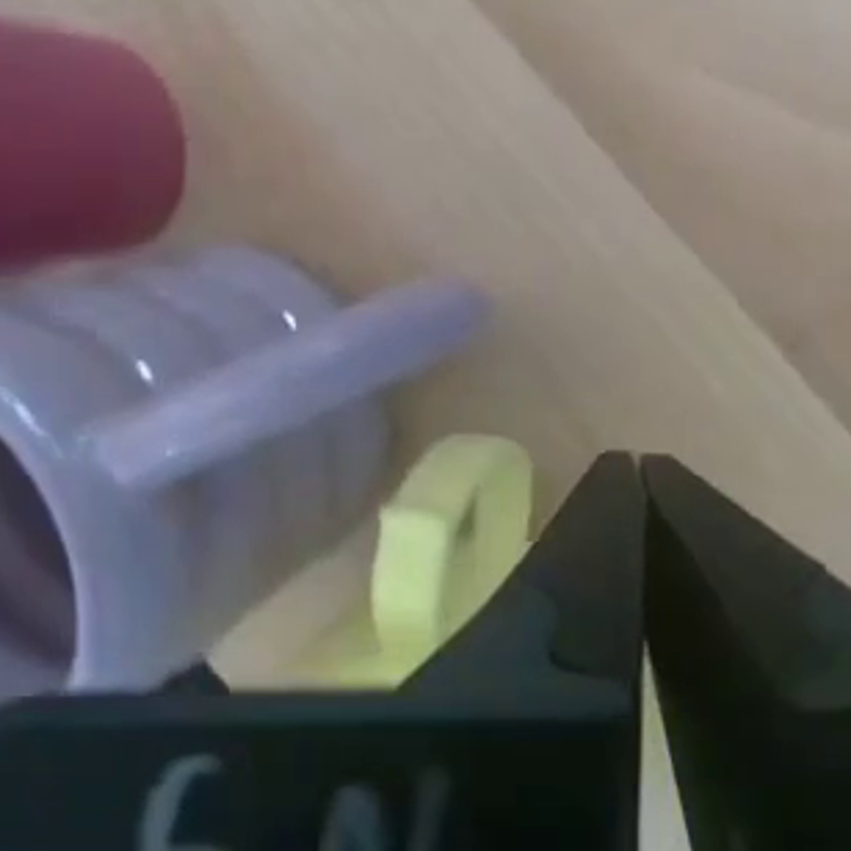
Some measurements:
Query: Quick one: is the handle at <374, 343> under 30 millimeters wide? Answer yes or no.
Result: yes
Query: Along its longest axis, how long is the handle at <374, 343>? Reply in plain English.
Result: 69 millimeters, roughly.
